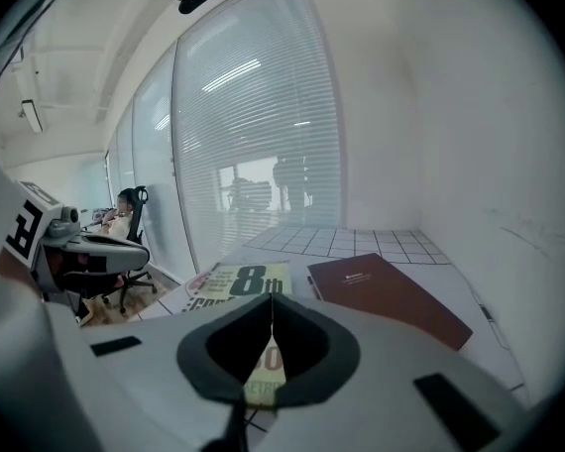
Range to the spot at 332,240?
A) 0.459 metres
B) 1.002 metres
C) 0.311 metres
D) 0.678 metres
A)
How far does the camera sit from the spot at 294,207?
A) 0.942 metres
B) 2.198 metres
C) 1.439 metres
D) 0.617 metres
D)
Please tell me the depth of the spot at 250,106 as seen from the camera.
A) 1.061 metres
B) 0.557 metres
B)
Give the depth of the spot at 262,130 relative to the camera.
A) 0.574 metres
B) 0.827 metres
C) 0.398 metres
A)
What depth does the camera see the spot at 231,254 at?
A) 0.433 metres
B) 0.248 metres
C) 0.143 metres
A)
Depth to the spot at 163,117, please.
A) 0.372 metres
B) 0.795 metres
B)
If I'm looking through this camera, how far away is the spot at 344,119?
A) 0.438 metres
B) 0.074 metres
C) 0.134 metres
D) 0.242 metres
A)
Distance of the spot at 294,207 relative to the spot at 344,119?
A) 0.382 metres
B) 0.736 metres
A)
